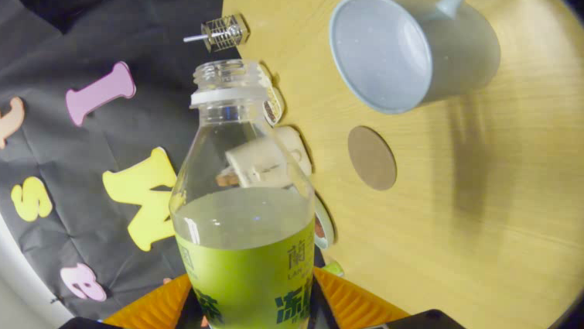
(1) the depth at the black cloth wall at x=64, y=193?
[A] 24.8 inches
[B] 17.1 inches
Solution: A
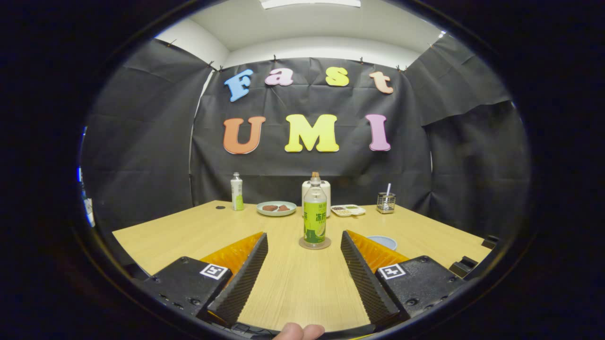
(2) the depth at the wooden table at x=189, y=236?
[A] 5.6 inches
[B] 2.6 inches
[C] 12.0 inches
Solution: C
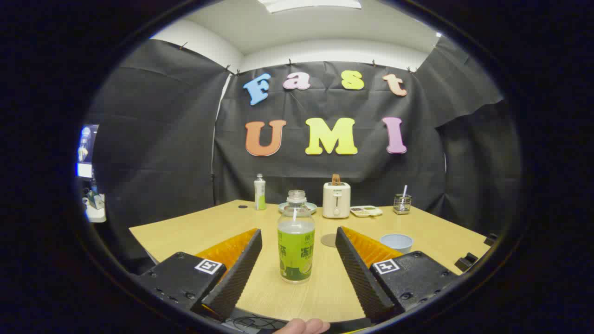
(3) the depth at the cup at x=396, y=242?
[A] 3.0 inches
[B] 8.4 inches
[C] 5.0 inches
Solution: B
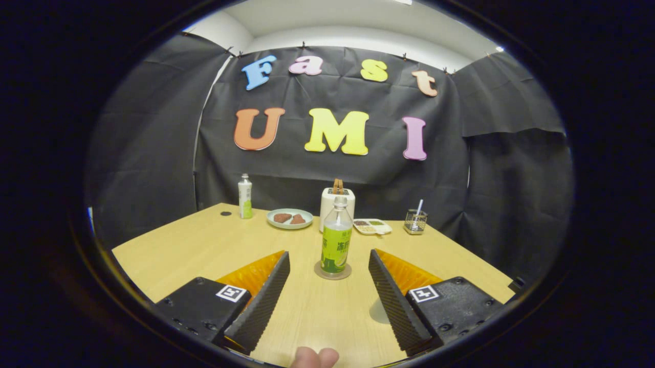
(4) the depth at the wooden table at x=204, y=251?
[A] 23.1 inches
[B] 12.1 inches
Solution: B
